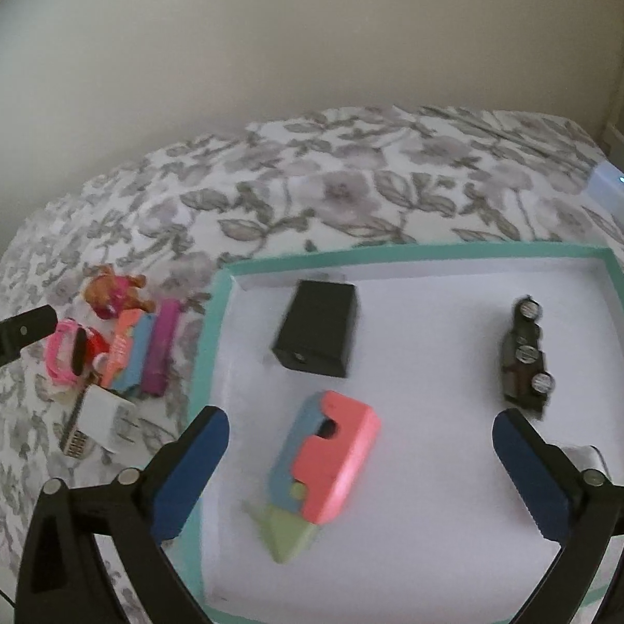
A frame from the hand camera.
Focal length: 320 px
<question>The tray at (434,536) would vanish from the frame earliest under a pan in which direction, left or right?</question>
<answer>left</answer>
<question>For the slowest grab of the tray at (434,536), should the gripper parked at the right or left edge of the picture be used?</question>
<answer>left</answer>
